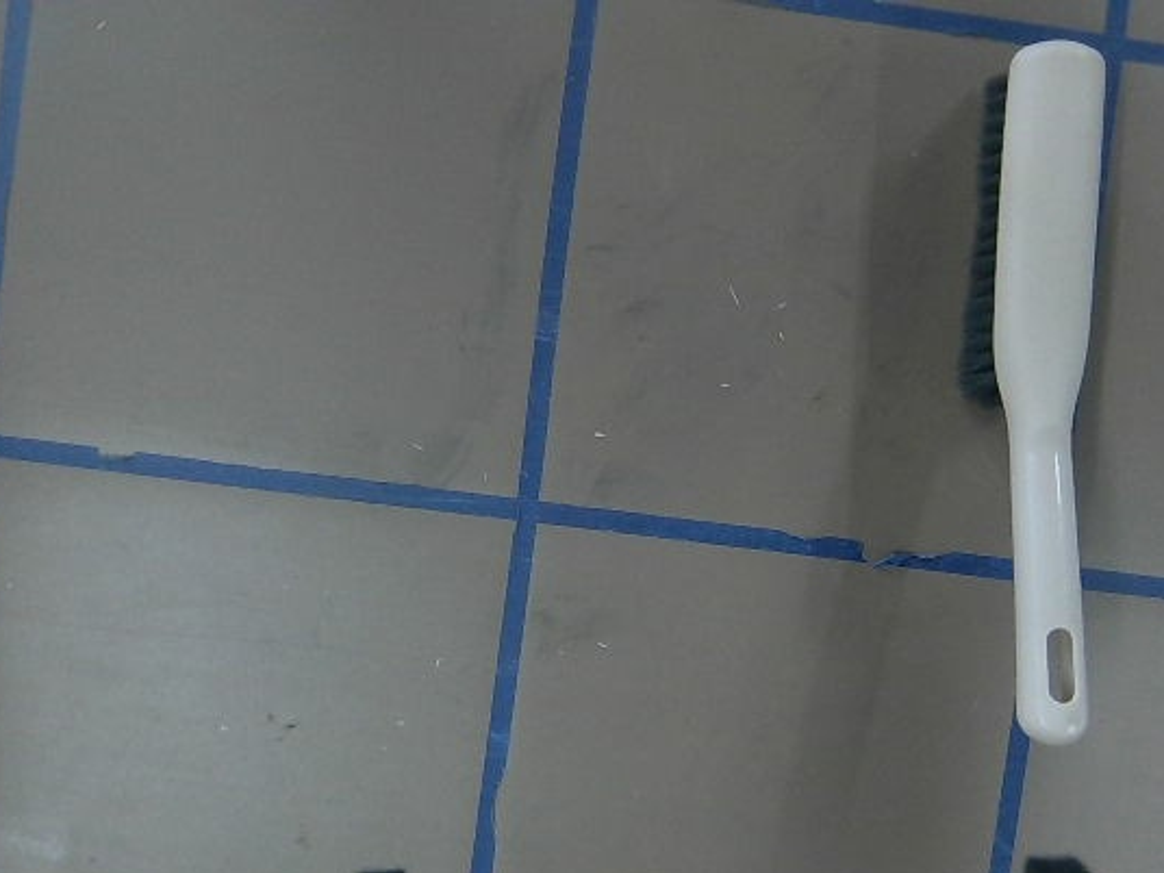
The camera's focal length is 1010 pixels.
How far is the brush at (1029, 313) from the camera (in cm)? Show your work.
Actual span ~ 26.7 cm
Opposite edges: (1019, 721), (1037, 44)
Span in pixels = sqrt((1037 - 1019)**2 + (721 - 44)**2) = 677 px
Distance from the camera = focal length * actual span / span in pixels = 1010 * 26.7 / 677 = 39.8 cm
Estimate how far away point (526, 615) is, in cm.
45.5
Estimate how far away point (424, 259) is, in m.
0.444
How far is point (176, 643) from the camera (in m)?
0.450
